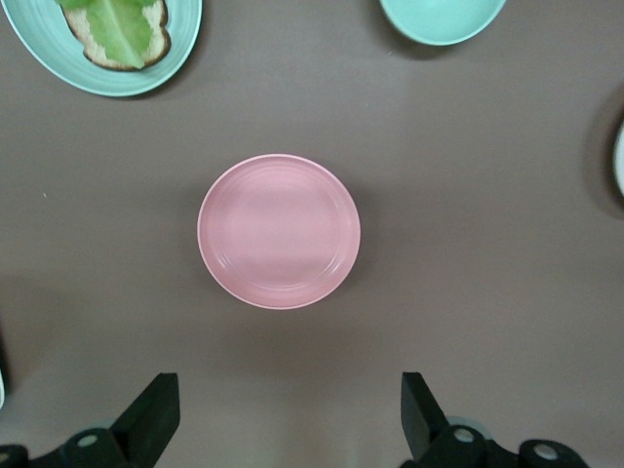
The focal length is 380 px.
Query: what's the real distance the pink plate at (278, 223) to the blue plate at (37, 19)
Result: About 33.7 cm
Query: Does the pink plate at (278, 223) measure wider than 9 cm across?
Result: Yep
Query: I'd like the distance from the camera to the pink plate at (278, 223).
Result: About 48.3 cm
